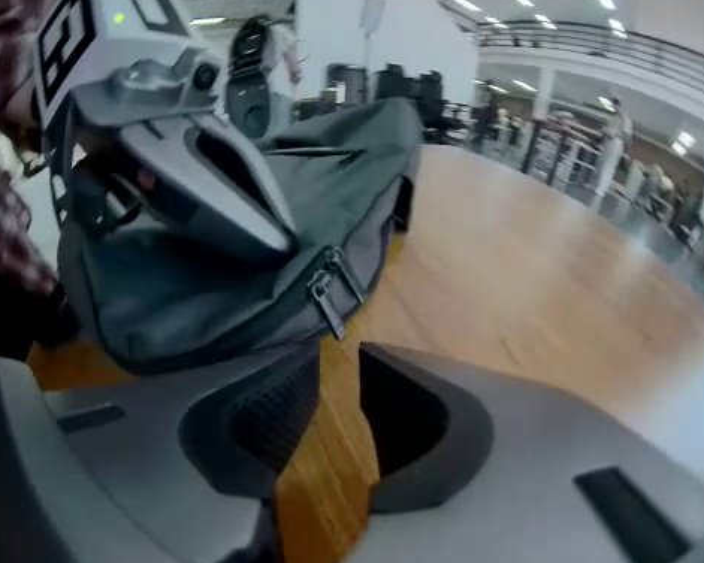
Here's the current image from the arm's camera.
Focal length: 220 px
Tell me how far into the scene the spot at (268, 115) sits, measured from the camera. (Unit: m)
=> 1.151
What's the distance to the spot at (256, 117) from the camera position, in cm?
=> 114.6
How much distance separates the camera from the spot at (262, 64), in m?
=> 0.924
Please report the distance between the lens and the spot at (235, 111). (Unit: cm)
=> 109.9
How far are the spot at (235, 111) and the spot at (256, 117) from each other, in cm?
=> 15.5
